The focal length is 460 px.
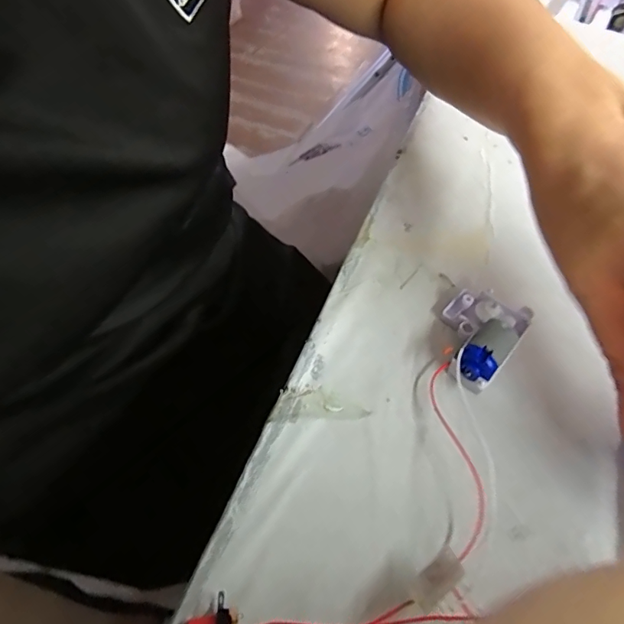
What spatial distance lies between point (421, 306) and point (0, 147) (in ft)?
0.62

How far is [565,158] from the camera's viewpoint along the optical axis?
0.17 meters

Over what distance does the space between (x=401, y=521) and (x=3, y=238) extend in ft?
0.60

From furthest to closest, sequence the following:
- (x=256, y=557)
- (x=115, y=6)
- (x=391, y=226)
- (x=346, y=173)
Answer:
(x=346, y=173) > (x=391, y=226) > (x=115, y=6) > (x=256, y=557)

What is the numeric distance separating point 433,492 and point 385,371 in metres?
0.05

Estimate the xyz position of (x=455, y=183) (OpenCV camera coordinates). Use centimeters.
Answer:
(9.5, -8.5, 28.7)

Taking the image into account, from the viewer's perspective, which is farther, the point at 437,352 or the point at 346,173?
the point at 346,173

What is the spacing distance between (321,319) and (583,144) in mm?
133

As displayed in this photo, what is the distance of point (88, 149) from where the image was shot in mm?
195

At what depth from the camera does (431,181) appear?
0.29m

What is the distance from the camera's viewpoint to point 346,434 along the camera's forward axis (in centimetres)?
18.6

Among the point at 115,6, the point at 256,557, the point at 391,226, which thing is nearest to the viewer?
the point at 256,557

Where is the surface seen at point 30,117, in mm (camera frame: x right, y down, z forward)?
(-107, -76, 178)

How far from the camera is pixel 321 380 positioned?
7.84 inches

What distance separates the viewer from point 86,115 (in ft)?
0.63

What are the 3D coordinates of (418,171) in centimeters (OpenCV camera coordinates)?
(7.2, -9.3, 29.2)

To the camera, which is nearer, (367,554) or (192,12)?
(367,554)

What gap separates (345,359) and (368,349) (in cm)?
1.2

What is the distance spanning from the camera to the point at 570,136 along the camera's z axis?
0.17 m

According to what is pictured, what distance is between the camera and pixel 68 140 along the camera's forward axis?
18.9 cm

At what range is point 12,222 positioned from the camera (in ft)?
0.60

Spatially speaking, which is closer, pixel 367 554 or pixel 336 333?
pixel 367 554

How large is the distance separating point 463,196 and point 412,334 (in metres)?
0.12
